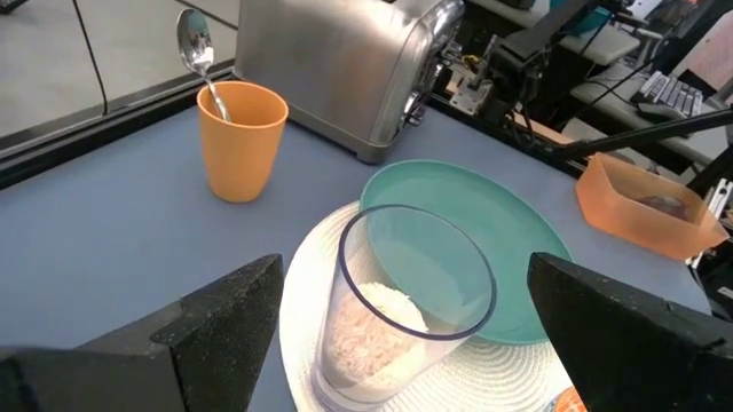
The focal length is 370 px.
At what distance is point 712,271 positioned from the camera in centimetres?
67.2

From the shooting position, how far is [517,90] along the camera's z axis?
64.7 cm

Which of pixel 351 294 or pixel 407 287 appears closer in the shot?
pixel 351 294

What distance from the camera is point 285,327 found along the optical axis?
0.984 feet

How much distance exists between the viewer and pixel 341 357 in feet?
0.685

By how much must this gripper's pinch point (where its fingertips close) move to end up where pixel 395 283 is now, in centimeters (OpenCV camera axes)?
(0.8, 3.1, 14.4)

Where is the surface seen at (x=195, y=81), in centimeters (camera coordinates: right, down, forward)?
(-23.5, -17.2, 49.7)

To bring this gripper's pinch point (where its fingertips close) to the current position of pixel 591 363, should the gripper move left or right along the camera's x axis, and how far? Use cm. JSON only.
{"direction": "right", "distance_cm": 3.8}

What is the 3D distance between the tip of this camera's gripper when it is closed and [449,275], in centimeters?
12.9

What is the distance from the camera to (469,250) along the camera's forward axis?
0.217 m

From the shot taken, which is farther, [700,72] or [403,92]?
[700,72]

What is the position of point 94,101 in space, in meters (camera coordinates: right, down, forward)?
(-1.341, -0.529, 1.789)

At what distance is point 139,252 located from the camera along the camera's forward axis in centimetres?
31.6

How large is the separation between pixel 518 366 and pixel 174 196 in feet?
1.212

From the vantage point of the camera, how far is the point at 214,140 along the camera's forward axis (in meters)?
0.331

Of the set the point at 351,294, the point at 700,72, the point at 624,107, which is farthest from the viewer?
the point at 700,72

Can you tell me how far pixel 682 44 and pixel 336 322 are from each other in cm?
502.6

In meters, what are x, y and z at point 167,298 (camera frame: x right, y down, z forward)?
(-0.161, 0.071, 0.294)

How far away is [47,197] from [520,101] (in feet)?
2.199

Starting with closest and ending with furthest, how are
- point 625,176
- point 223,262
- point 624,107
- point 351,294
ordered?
1. point 351,294
2. point 223,262
3. point 625,176
4. point 624,107

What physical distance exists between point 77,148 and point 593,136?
98.2cm

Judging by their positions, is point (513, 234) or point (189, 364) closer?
point (189, 364)

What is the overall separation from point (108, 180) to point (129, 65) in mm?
2198

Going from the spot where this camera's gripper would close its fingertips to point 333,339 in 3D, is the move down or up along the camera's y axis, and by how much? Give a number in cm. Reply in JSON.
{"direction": "down", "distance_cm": 5.4}

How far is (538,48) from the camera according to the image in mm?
593

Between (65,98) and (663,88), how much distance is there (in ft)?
7.751

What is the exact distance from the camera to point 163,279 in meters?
0.304
